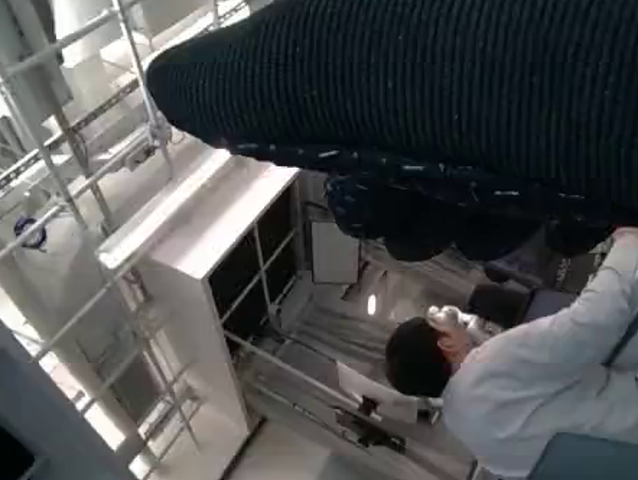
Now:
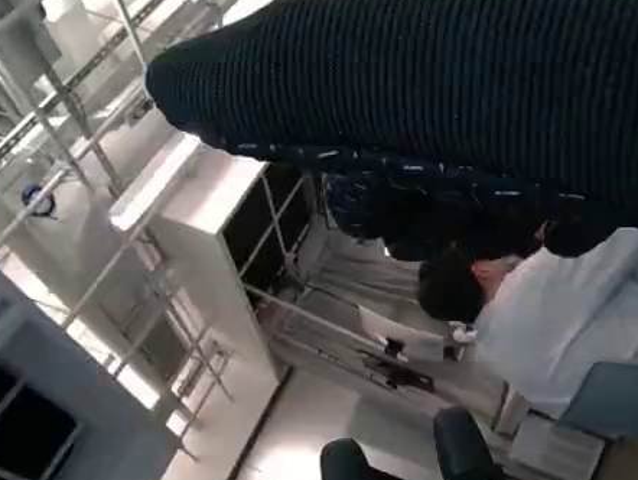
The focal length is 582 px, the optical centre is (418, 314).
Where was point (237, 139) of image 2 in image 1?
on the gripper
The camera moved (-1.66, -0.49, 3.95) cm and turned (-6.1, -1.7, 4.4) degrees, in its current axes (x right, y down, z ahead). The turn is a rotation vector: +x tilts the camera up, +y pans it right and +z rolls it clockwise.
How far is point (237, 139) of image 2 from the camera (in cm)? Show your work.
Match in image 1: it moves with the camera, so can't triangulate
Depth ≈ 9.5 cm
